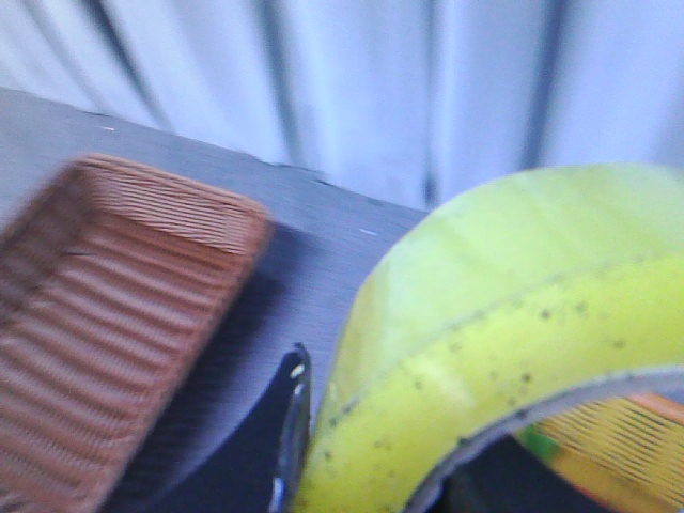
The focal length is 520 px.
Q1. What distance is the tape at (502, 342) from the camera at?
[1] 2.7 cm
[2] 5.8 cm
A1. [2]

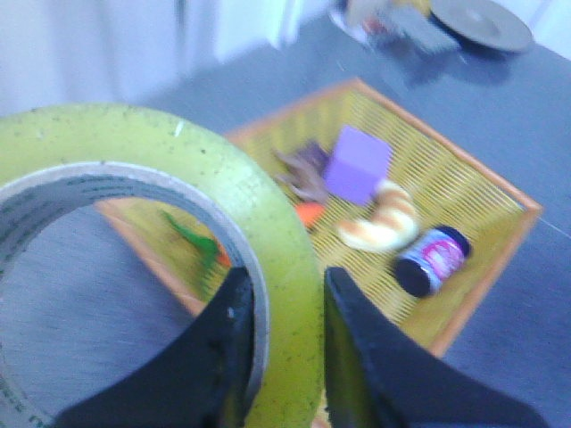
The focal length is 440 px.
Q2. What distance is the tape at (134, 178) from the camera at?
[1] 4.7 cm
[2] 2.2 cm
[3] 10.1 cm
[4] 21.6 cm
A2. [3]

